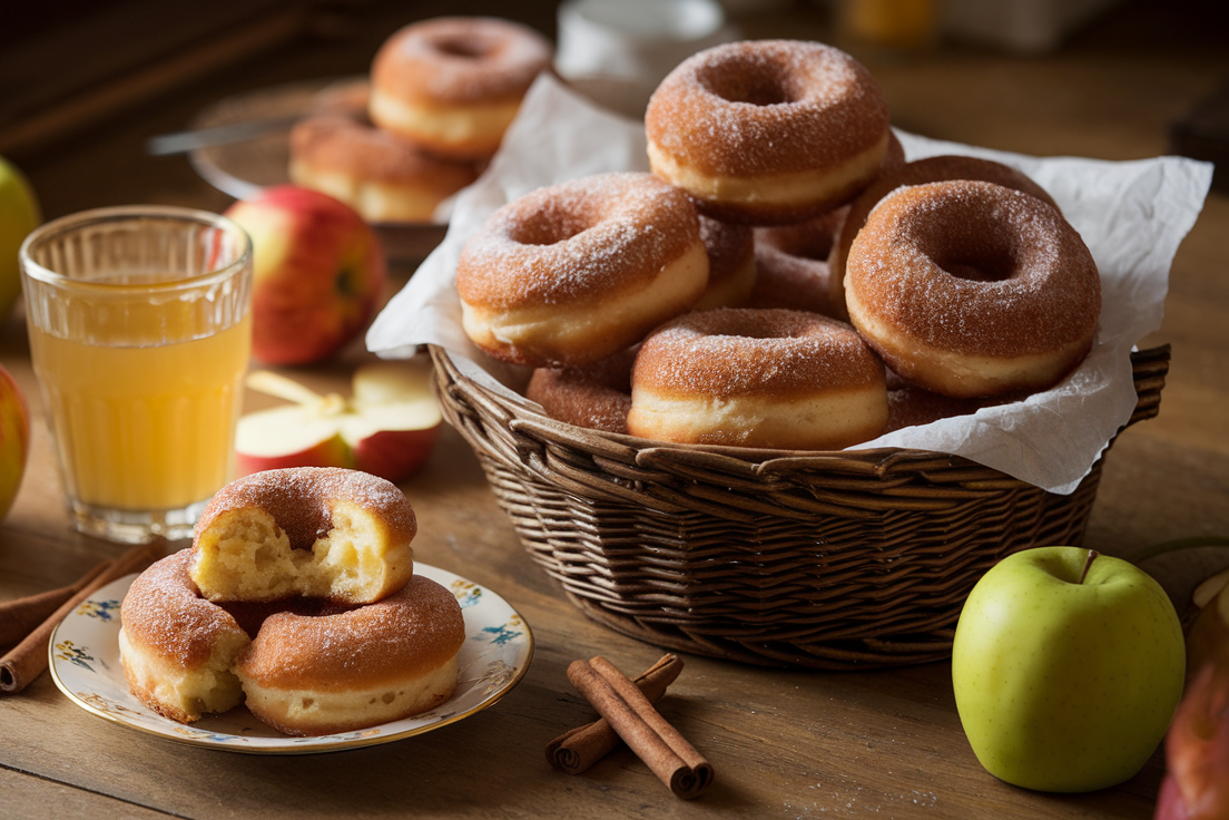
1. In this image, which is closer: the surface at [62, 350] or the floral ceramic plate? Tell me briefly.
The floral ceramic plate.
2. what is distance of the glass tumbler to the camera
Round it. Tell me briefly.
Approximately 0.77m.
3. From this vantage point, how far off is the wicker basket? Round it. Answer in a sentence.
It's roughly 0.67m from the lens.
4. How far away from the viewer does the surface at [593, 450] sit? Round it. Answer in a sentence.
The depth is 0.66m.
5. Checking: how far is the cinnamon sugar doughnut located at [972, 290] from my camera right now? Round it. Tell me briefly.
Around 0.68m.
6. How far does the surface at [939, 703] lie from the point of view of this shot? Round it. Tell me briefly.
Estimated at 0.69m.
